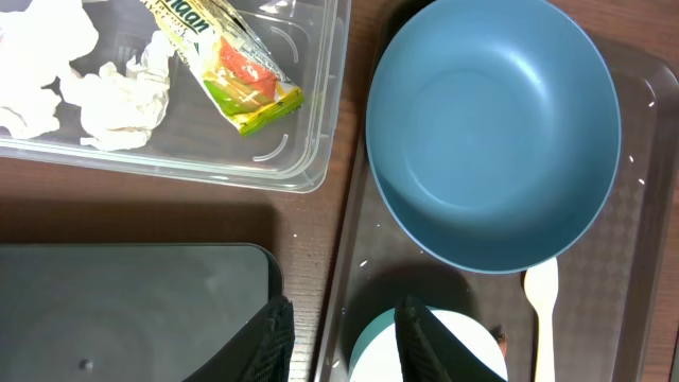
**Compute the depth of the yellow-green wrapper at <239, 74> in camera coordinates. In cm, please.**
23.8cm

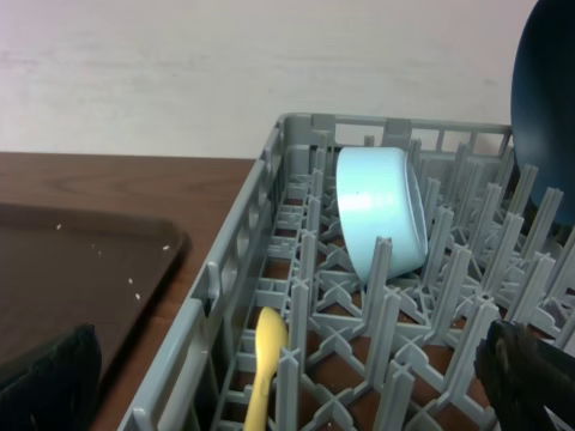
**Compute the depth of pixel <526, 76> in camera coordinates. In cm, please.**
40.5cm

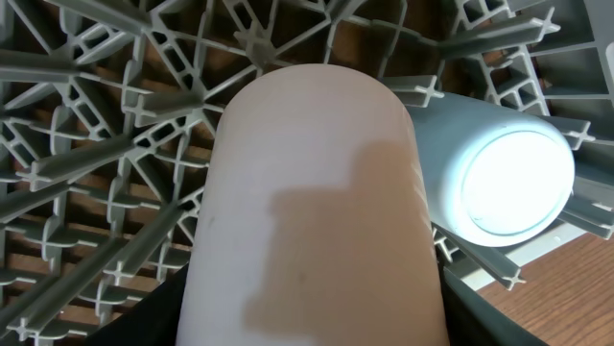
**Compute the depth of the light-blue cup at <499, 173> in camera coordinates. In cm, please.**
12.0cm

